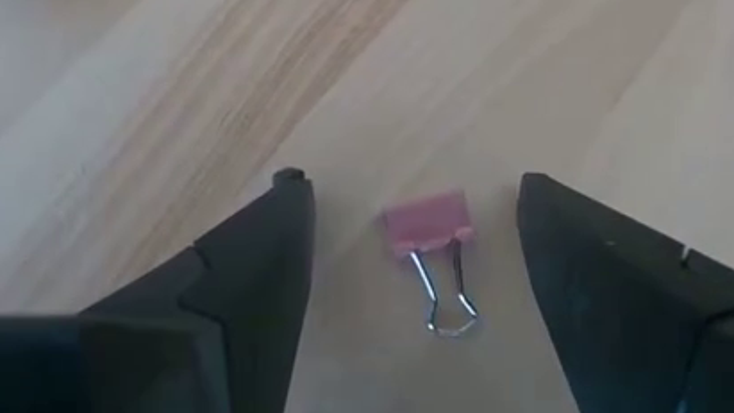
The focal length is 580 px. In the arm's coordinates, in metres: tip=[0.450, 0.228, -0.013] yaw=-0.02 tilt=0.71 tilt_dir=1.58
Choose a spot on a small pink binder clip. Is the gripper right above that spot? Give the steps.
Small pink binder clip: pixel (429, 229)
Going straight down, the gripper lands at: (420, 222)
Offset right in the picture ≈ 0.002 m
Offset up in the picture ≈ -0.002 m
Picture right, in the arm's axes = (cos(yaw), sin(yaw)) = (cos(-0.02), sin(-0.02)) = (1.000, -0.020)
Picture up, in the arm's axes = (-sin(yaw), cos(yaw)) = (0.020, 1.000)
Move = offset right × picture right + offset up × picture up = 0.002 × (1.000, -0.020) + (-0.002) × (0.020, 1.000) = (0.002, -0.002) m
New position = tip + move = (0.450, 0.228) + (0.002, -0.002) = (0.452, 0.226) m
Distance to move = √(0.002² + (-0.002)²) = 0.003 m
Lined up (within 0.02 m)? 0.003 < 0.02, so yes
